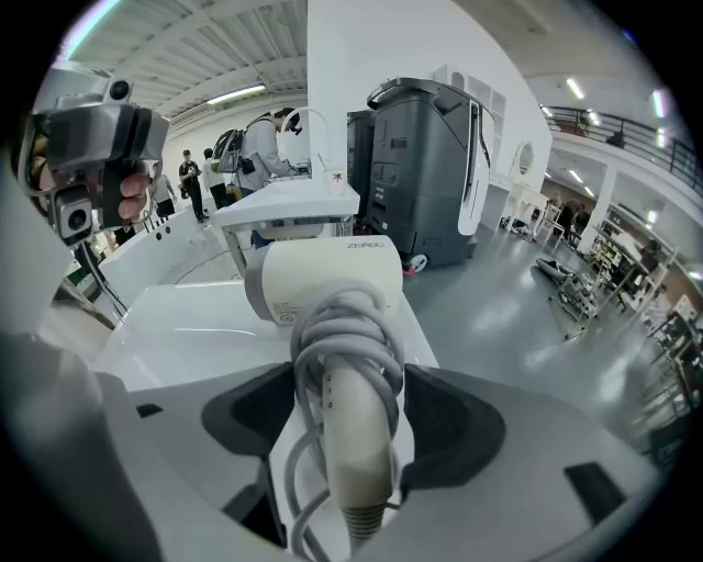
**Distance of the tall dark machine located at column 423, row 165 from the lens? A rough figure will do.**
63 cm.

**From the camera's point of view, is point column 378, row 209 more than 59 cm away? Return a boolean.**
True

